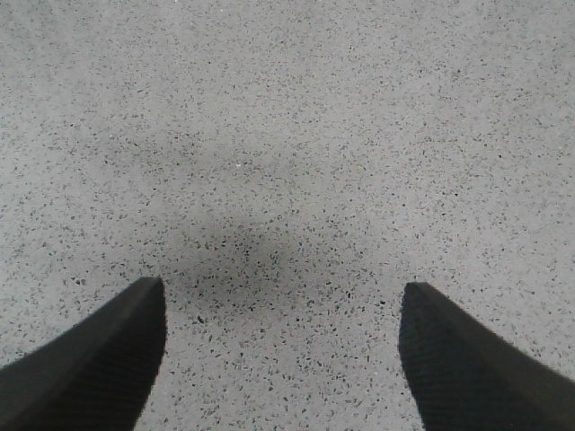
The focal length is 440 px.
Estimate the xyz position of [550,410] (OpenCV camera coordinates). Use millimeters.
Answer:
(37, 28, 61)

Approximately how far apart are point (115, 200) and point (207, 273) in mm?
90

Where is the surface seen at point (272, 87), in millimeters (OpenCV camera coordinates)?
(-10, -99, 374)

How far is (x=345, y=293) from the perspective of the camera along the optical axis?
296 millimetres

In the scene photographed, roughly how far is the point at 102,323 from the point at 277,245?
0.734 ft

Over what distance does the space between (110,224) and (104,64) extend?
154 mm

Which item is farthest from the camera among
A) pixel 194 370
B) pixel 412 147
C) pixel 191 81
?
pixel 191 81

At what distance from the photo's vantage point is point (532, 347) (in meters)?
0.282

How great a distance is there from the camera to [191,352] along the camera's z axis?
0.911 feet

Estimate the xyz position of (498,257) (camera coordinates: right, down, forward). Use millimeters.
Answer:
(148, 36, 310)

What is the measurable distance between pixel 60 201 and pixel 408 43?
0.317m

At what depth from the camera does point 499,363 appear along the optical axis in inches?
2.99

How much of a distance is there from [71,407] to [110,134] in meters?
0.310

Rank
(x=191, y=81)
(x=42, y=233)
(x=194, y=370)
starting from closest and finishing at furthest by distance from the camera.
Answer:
(x=194, y=370) → (x=42, y=233) → (x=191, y=81)

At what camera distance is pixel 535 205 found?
1.079 feet

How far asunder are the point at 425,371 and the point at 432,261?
220mm

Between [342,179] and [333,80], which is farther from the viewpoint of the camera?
[333,80]

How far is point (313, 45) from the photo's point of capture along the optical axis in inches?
15.62

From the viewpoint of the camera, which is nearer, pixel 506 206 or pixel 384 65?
pixel 506 206

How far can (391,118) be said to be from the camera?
14.24 inches

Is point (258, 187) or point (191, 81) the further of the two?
point (191, 81)

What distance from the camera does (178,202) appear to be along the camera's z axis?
0.324 metres

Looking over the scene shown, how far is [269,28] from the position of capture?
0.405 metres
